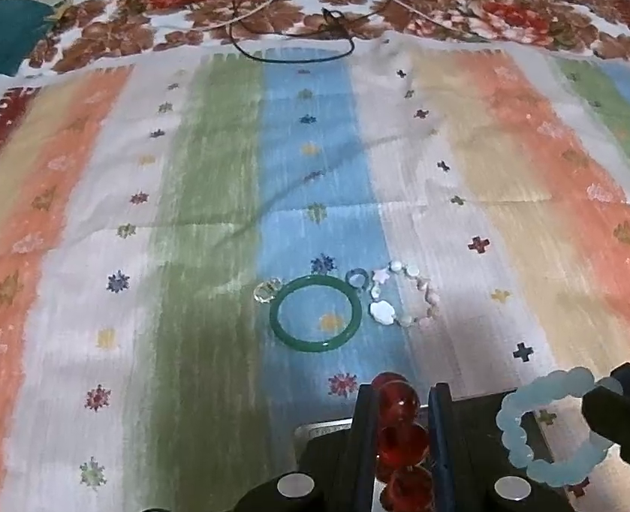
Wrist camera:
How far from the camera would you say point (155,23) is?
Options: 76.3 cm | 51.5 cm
76.3 cm

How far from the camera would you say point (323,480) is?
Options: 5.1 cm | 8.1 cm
8.1 cm

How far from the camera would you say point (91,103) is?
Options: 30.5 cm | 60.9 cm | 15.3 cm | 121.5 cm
60.9 cm

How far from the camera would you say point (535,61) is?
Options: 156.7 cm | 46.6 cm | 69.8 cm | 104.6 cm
69.8 cm

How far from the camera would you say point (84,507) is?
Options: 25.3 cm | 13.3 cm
25.3 cm

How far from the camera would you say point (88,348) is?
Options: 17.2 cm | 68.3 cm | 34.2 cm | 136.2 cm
34.2 cm

